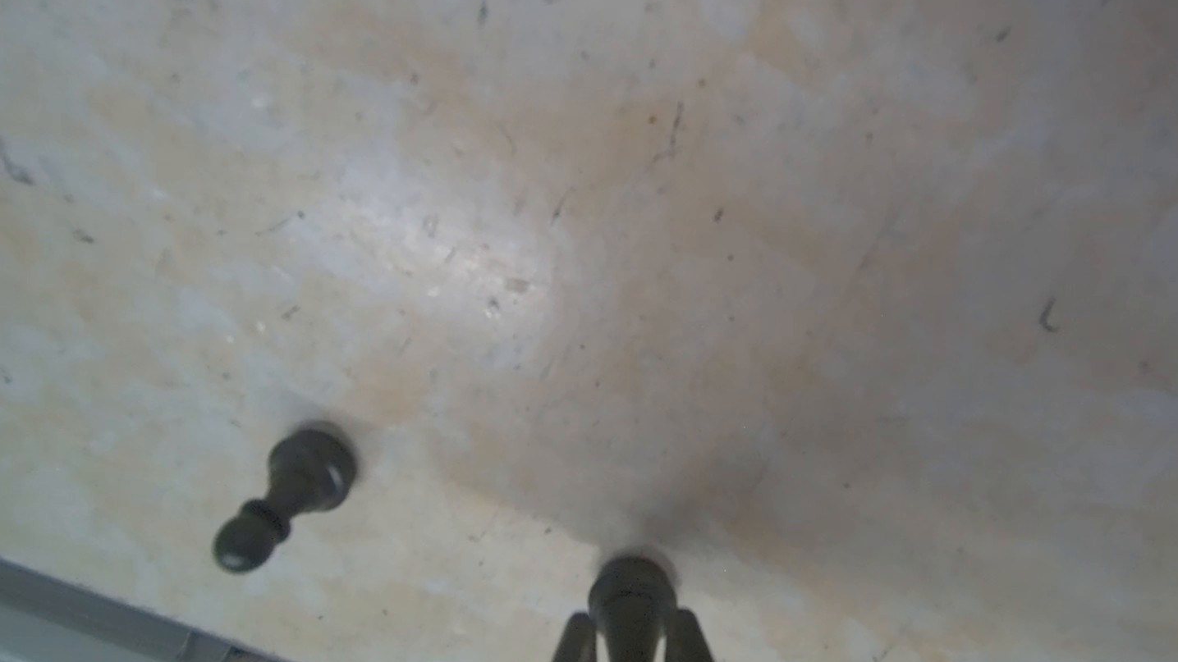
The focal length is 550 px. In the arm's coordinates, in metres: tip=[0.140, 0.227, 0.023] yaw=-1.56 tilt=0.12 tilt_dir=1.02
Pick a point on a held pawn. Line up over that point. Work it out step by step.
Held pawn: at (627, 595)
Where the gripper would land: (637, 614)
Offset right in the picture ~ -0.003 m
Offset up in the picture ~ -0.003 m
Picture right, in the arm's axes = (cos(yaw), sin(yaw)) = (cos(-1.56), sin(-1.56)) = (0.011, -1.000)
Picture up, in the arm's axes = (-sin(yaw), cos(yaw)) = (1.000, 0.011)
Move = offset right * picture right + offset up * picture up = -0.003 * (0.011, -1.000) + (-0.003) * (1.000, 0.011) = (-0.003, 0.003) m
New position = tip + move = (0.140, 0.227) + (-0.003, 0.003) = (0.137, 0.230) m
Distance to move = sqrt((-0.003)**2 + 0.003**2) = 0.004 m
Lined up to begin with (within 0.02 m)? 0.004 < 0.02, so yes
